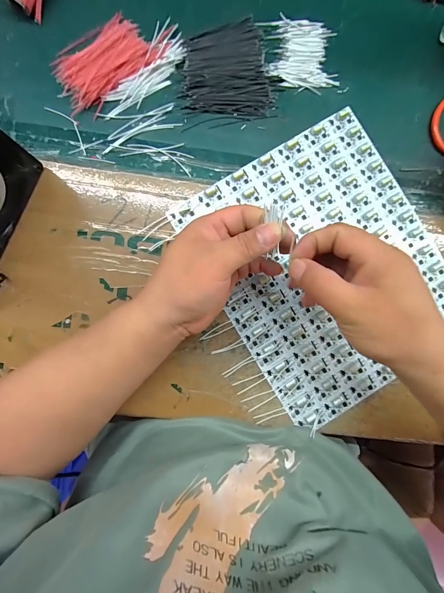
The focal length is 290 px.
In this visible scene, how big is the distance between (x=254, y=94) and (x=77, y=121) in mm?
196

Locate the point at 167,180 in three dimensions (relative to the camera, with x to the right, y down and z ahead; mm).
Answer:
(-60, -128, 317)

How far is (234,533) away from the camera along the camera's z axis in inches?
8.83

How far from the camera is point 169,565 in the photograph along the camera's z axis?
18.1 cm

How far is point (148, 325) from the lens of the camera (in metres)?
0.221

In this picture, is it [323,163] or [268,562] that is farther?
[323,163]

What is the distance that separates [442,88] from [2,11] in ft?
1.618

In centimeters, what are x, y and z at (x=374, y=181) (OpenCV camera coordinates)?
(17.4, -13.1, 32.8)

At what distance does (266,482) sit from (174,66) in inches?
16.94

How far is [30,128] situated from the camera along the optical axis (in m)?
0.311

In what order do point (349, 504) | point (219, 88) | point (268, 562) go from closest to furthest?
point (268, 562) → point (349, 504) → point (219, 88)

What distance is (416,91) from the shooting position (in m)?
0.336

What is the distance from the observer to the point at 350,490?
0.969 feet

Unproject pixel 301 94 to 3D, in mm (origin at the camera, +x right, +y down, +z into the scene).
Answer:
(90, -230, 327)

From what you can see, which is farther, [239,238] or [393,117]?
[393,117]

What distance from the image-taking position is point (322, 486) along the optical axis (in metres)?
0.271

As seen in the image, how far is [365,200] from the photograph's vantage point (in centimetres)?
32.7

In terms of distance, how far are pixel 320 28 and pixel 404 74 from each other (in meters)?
0.112

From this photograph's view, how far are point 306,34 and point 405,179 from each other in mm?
198

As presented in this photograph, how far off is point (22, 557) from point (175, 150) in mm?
359

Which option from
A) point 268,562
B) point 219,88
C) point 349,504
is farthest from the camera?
point 219,88

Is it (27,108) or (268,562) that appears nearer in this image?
(268,562)

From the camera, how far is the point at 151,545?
0.189 metres
